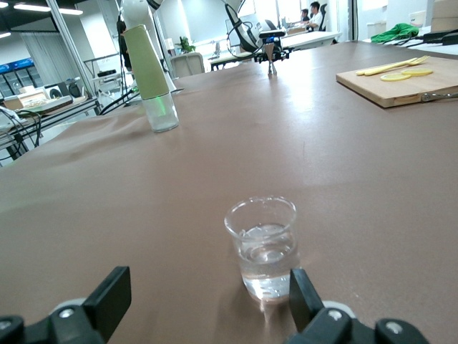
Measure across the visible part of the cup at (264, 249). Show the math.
Actual span ≈ 4.7 cm
Endpoints: (236, 252), (297, 247)
Apparent span = √((297 - 236)² + (252 - 247)²) = 61 px
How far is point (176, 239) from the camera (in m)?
0.28
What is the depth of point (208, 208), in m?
0.32
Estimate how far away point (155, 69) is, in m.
0.63
